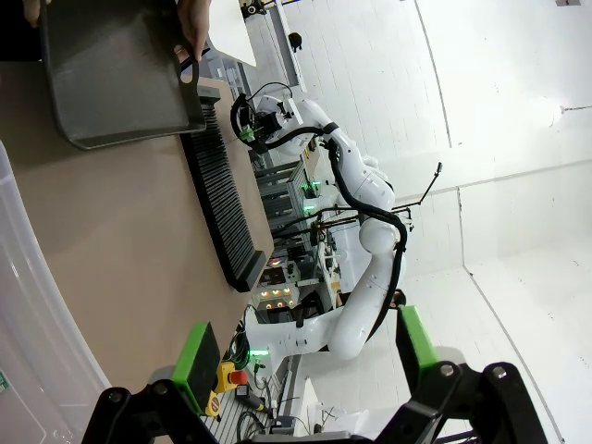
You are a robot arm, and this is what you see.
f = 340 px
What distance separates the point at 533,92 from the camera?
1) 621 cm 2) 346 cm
2)

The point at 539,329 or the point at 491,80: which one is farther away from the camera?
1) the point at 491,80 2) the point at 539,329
1)

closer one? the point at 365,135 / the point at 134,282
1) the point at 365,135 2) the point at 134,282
2)

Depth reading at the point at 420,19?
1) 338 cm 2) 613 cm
1)

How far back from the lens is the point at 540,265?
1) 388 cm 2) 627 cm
1)

